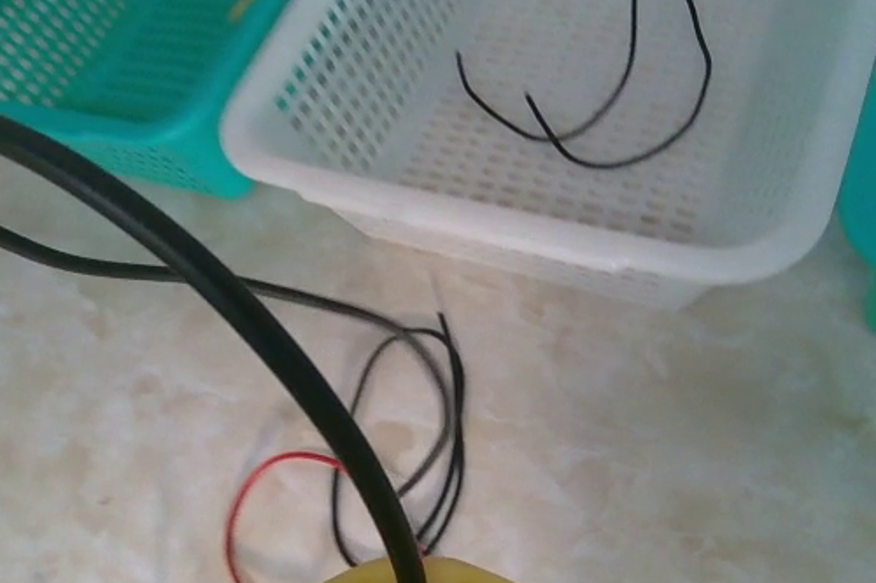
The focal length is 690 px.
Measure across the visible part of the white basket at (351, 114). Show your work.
True span: about 26.7 cm
Opposite edges: (228, 108), (859, 108)
Apparent span = 859 - 228 = 631 px
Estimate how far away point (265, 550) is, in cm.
34.1
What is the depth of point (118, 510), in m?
0.371
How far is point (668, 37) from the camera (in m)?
0.416
